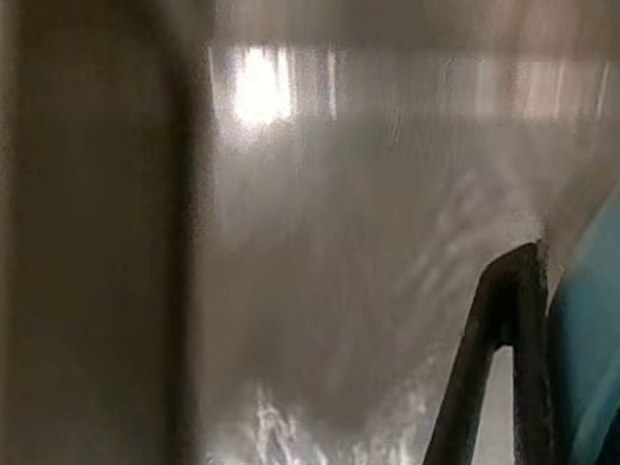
the depth at the surface at 532,67 in metres?
Answer: 0.435 m
camera to the surface at 267,306 distance pls
(in metres)
Answer: 0.427 m
Depth of the surface at 248,121 from the viewer in metres?
Answer: 0.441 m
